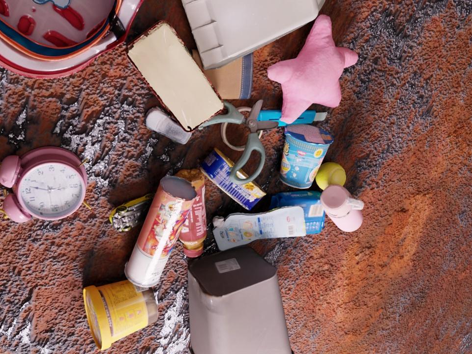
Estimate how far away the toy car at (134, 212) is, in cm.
83.4
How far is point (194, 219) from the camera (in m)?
0.844
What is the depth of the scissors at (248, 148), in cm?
81.5
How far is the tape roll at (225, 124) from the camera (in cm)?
86.8
